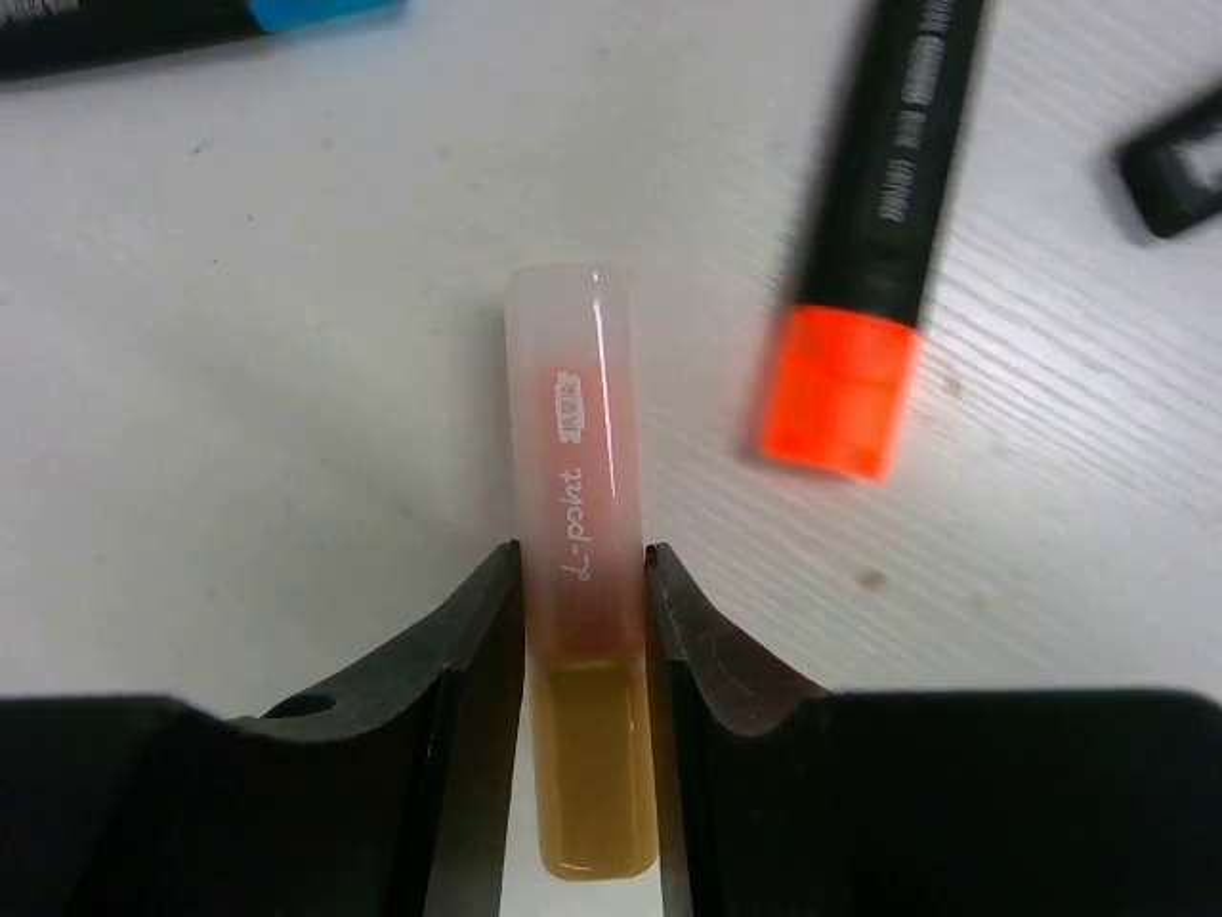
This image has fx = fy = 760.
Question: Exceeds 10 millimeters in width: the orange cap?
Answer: yes

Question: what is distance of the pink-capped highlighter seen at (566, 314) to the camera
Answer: 140 millimeters

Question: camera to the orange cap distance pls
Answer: 153 millimeters

